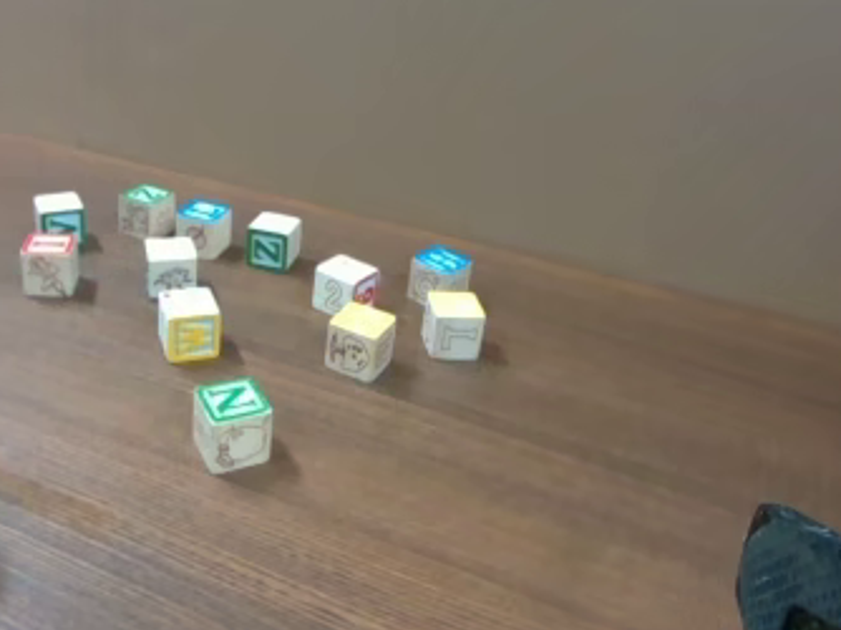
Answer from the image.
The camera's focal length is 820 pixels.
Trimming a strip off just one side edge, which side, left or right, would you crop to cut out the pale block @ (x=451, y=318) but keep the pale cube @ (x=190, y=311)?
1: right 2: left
1
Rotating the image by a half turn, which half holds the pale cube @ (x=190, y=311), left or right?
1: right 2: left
1
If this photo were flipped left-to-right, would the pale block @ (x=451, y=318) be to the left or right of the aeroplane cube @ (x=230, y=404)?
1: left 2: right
1
